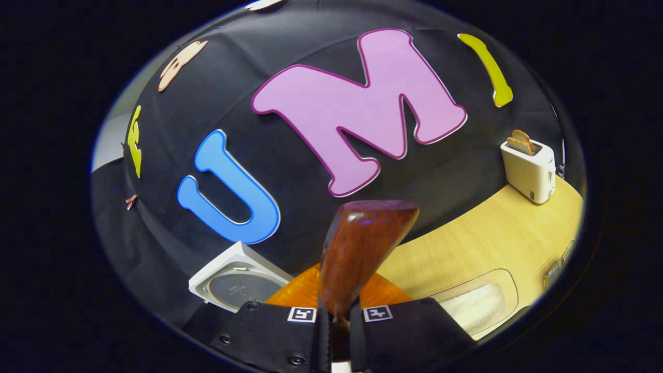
In this image, the depth of pixel (332, 204) is roughly 37.2 cm.
The segment joining pixel (419, 280) and pixel (380, 88) has a length of 53.0 cm.
As far as I can tell, pixel (363, 118) is 26.2 cm from the camera.
Seen from the camera, pixel (380, 88) lies at a depth of 22.8 cm.
